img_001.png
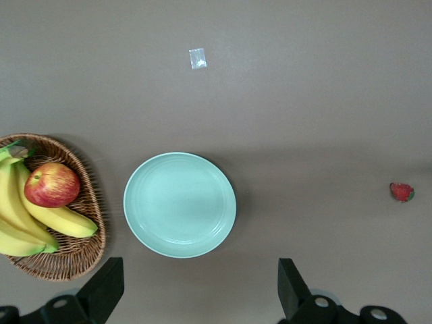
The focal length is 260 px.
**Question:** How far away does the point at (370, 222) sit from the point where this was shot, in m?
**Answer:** 0.481

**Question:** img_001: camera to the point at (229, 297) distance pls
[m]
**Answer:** 0.527

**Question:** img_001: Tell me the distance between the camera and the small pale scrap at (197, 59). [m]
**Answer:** 0.426

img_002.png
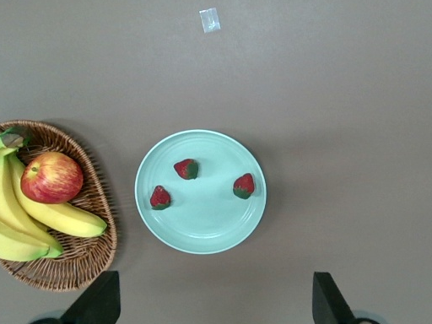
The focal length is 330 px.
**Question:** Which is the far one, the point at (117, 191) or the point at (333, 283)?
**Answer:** point at (117, 191)

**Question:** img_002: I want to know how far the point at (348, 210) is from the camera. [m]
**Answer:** 0.511

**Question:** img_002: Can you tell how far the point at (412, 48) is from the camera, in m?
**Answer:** 0.443

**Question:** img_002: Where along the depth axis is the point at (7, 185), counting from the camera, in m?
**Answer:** 0.479

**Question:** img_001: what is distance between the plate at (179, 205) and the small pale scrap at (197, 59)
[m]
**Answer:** 0.254

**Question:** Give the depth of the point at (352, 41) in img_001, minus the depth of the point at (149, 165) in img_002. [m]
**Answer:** -0.092

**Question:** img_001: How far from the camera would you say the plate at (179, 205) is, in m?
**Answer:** 0.480

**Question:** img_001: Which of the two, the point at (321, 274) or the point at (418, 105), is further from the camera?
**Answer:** point at (321, 274)

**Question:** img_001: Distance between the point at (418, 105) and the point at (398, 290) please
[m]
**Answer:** 0.355

